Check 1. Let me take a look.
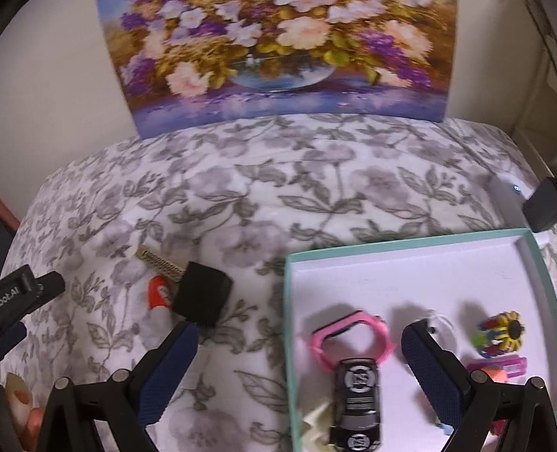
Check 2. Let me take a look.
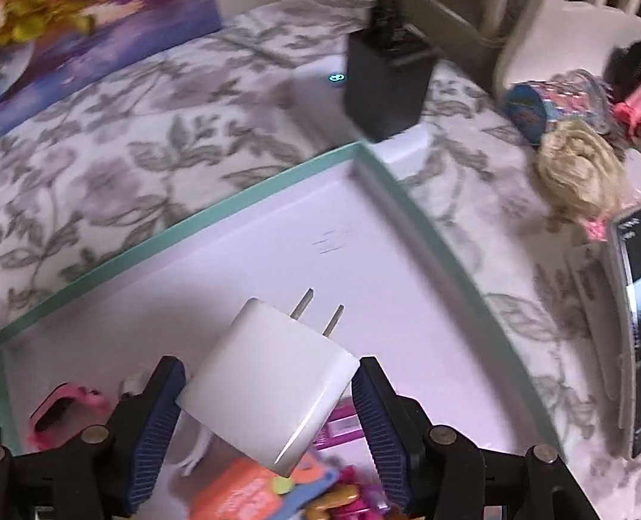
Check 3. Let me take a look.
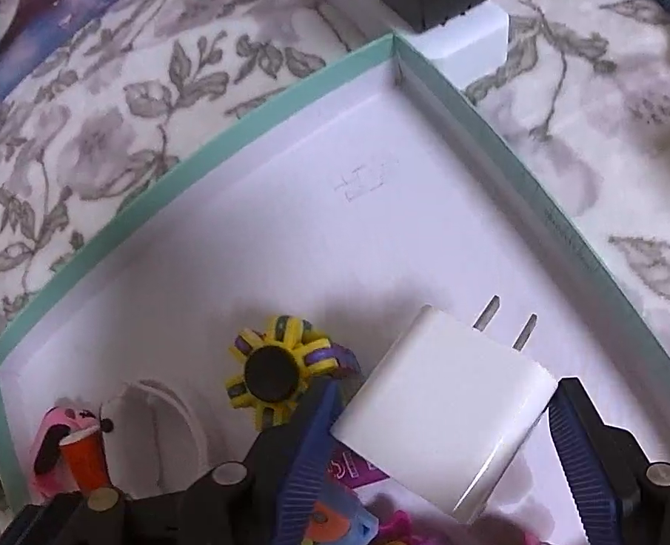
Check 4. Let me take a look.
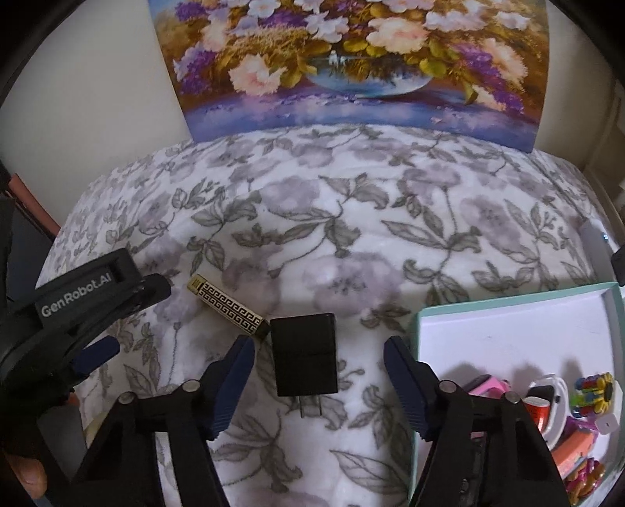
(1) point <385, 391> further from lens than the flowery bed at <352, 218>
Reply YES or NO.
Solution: NO
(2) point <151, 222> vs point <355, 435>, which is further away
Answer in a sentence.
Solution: Out of point <151, 222> and point <355, 435>, the one further from the camera is point <151, 222>.
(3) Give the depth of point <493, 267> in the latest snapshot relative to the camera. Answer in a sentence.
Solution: The distance between the lens and point <493, 267> in the latest snapshot is 173 mm.
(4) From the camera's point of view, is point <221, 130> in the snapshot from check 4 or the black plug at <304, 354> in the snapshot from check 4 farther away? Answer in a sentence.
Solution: Between the black plug at <304, 354> in the snapshot from check 4 and point <221, 130> in the snapshot from check 4, the object deeper in the scene is point <221, 130> in the snapshot from check 4.
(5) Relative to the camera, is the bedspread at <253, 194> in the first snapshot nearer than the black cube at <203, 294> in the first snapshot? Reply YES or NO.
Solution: NO
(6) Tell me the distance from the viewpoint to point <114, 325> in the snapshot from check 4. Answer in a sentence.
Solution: Point <114, 325> in the snapshot from check 4 appears at a camera distance of 201 mm.
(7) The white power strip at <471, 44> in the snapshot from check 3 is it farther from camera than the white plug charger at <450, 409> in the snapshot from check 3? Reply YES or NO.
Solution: YES
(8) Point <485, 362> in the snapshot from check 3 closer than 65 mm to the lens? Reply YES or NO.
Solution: NO
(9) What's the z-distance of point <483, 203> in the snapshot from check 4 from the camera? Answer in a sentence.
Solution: Point <483, 203> in the snapshot from check 4 is at a depth of 206 mm.
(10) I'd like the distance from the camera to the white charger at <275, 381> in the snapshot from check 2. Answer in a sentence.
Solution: The depth at the white charger at <275, 381> in the snapshot from check 2 is 95 mm.
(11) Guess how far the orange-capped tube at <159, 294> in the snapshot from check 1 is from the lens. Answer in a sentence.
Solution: Looking through the camera, the orange-capped tube at <159, 294> in the snapshot from check 1 is about 206 mm away.
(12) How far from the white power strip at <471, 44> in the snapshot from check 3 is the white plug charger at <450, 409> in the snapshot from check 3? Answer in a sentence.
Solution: A string stretched from the white plug charger at <450, 409> in the snapshot from check 3 to the white power strip at <471, 44> in the snapshot from check 3 would measure 156 mm.
